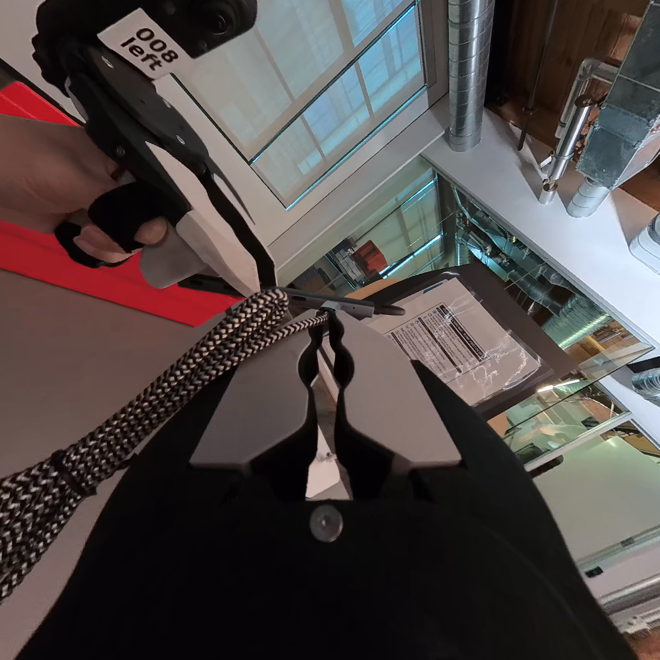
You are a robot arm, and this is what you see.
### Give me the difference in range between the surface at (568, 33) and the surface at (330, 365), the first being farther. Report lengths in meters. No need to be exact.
1.8 m

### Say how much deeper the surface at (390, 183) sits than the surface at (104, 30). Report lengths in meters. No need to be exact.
3.4 m

